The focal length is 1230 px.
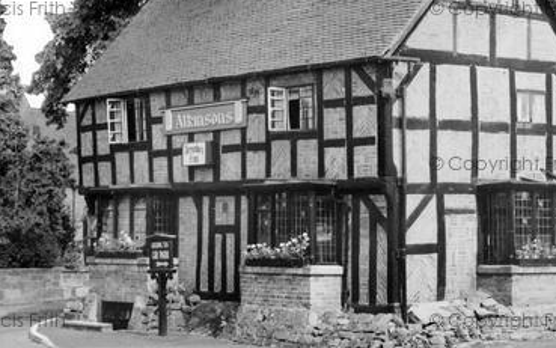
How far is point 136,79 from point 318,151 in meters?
6.70

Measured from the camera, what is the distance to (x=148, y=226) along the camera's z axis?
1116 inches

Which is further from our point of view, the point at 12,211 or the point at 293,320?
the point at 12,211

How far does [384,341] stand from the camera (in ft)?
73.3

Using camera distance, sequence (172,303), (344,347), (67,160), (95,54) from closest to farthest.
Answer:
(344,347), (172,303), (95,54), (67,160)

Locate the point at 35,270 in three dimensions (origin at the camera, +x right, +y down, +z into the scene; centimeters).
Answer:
(-843, 335, 4256)

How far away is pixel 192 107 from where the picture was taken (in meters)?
27.6

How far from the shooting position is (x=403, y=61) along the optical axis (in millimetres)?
23529

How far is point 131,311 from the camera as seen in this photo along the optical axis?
2786 centimetres

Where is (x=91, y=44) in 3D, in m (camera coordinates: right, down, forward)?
(-5.86, -4.06, 38.37)

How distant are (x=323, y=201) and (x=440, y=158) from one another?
246 centimetres

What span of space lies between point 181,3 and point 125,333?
9.47m

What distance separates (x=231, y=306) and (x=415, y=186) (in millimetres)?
5223

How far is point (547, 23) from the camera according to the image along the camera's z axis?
2602cm

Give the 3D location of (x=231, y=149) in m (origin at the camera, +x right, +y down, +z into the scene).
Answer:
(-1.02, -0.53, 26.81)

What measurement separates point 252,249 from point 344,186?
2323 millimetres

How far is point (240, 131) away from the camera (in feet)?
87.4

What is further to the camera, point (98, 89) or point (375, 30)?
point (98, 89)

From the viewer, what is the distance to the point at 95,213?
30.7 metres

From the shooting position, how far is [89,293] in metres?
29.1

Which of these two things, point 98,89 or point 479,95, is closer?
point 479,95

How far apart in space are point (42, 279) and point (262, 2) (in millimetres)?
18270

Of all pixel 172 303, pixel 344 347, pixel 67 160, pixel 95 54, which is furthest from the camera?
pixel 67 160
